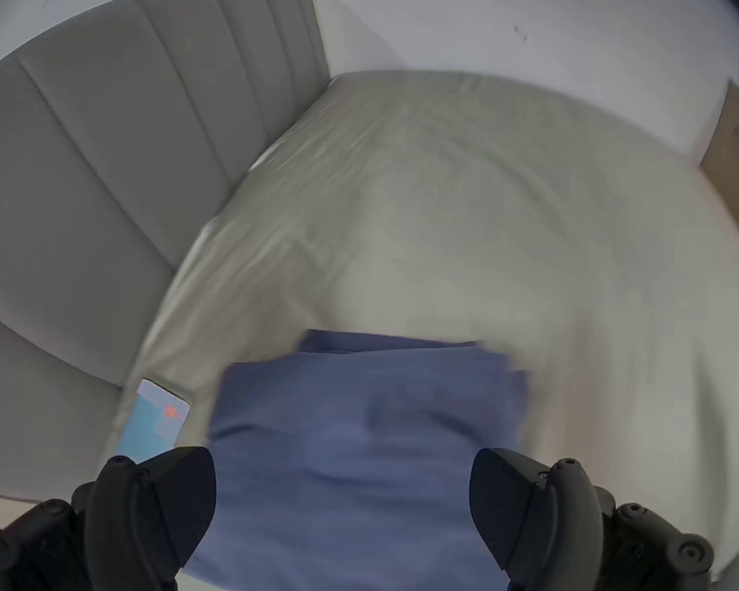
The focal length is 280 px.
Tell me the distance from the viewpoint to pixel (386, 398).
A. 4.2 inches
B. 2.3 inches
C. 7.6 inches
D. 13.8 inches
C
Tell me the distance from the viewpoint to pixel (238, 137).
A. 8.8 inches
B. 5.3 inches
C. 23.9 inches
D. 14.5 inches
D
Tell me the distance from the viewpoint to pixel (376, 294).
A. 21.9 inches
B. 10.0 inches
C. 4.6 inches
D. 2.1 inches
B
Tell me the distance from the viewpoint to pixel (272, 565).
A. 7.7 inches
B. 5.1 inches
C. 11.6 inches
B
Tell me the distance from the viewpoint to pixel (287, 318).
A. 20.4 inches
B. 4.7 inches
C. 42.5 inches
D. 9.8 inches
D
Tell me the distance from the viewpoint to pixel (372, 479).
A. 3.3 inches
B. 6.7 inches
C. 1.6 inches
B
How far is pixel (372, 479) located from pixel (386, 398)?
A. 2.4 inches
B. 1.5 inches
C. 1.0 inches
A
